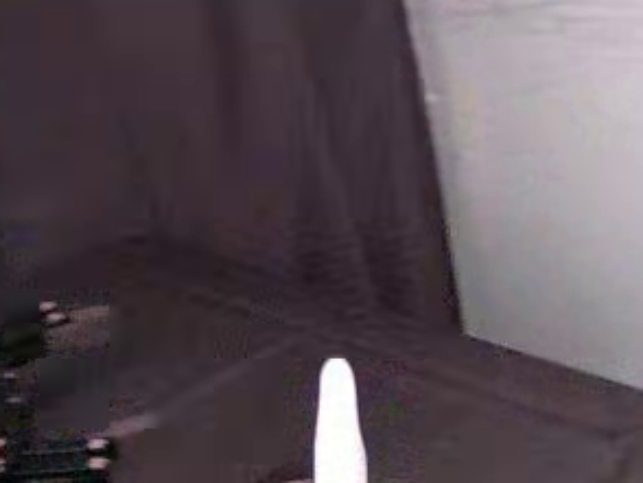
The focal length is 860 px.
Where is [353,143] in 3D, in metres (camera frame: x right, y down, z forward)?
(0.033, -0.106, 0.921)

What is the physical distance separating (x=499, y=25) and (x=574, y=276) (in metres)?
0.265

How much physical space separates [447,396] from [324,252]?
453 mm

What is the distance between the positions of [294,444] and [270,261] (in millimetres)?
451

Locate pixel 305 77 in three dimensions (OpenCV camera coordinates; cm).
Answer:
(-1.8, -17.2, 89.4)

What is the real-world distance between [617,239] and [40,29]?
0.583m

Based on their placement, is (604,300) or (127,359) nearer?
(127,359)

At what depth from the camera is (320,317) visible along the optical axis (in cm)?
65.0

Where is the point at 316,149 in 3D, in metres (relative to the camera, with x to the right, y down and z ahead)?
(-0.006, -0.100, 0.925)

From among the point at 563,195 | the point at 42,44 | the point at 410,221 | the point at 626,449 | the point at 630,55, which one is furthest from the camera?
the point at 410,221

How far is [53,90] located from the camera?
81.9cm

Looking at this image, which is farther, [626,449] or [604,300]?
[604,300]

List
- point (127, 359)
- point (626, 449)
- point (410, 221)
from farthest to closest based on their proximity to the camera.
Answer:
point (410, 221) → point (127, 359) → point (626, 449)

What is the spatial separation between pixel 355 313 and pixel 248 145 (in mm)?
319

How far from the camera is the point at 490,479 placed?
0.457 meters

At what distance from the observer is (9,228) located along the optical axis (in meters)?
0.834

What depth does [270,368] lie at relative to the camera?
0.598 meters

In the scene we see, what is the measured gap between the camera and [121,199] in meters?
0.886

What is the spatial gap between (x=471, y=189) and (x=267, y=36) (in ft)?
0.899

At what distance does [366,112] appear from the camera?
90.3 cm

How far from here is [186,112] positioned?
87.5 cm

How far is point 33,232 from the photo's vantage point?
84.9 cm

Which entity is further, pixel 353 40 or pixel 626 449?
pixel 353 40
